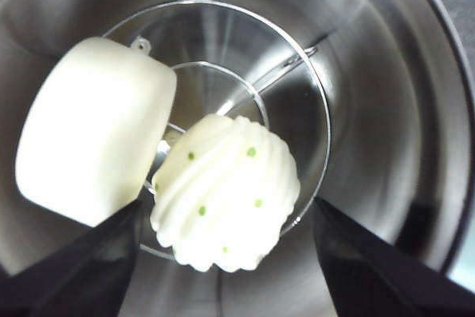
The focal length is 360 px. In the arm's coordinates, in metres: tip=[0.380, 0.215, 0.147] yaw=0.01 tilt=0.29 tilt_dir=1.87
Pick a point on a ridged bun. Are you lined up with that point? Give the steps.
Ridged bun: pixel (224, 189)
Where the gripper would land: (230, 210)
Error right in the picture ≈ -0.002 m
Error up in the picture ≈ 0.009 m
Picture right, in the arm's axes = (cos(yaw), sin(yaw)) = (cos(0.01), sin(0.01)) = (1.000, 0.010)
Picture up, in the arm's axes = (-sin(yaw), cos(yaw)) = (-0.010, 1.000)
Move = error right · picture right + error up · picture up = -0.002 · (1.000, 0.010) + 0.009 · (-0.010, 1.000) = (-0.002, 0.009) m
Goal = tip + move = (0.380, 0.215) + (-0.002, 0.009) = (0.378, 0.224) m
Distance to move = √((-0.002)² + 0.009²) = 0.009 m
Lined up (within 0.02 m)? 0.009 < 0.02, so yes
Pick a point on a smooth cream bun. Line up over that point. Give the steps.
Smooth cream bun: pixel (93, 128)
Where the gripper would land: (230, 210)
Error right in the picture ≈ -0.040 m
Error up in the picture ≈ 0.029 m
Picture right, in the arm's axes = (cos(yaw), sin(yaw)) = (cos(0.01), sin(0.01)) = (1.000, 0.010)
Picture up, in the arm's axes = (-sin(yaw), cos(yaw)) = (-0.010, 1.000)
Move = error right · picture right + error up · picture up = -0.040 · (1.000, 0.010) + 0.029 · (-0.010, 1.000) = (-0.040, 0.029) m
Goal = tip + move = (0.380, 0.215) + (-0.040, 0.029) = (0.340, 0.244) m
Distance to move = √((-0.040)² + 0.029²) = 0.049 m
Lined up already (within 0.02 m)? 0.049 ≥ 0.02, so no
